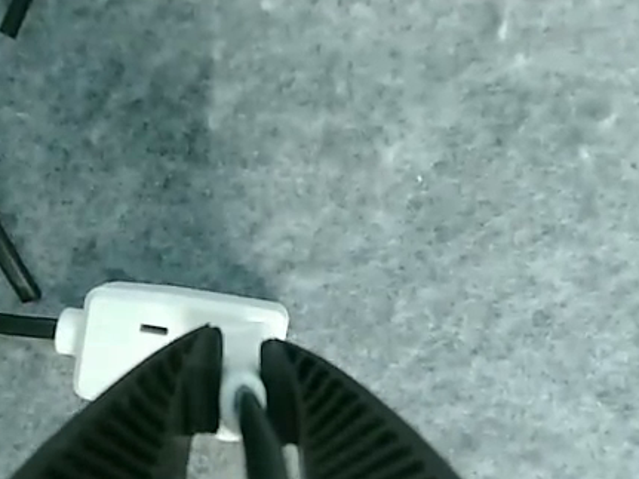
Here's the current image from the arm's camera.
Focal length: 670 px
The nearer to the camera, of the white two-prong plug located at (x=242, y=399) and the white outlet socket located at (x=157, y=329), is the white two-prong plug.
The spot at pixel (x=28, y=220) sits 17.1 centimeters from the camera.
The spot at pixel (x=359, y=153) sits 16.7 centimeters from the camera.
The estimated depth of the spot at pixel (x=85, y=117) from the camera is 16.8 centimeters.
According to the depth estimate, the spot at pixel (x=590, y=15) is 16.4 centimeters from the camera.
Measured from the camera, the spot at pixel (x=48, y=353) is 17.6 centimeters away.
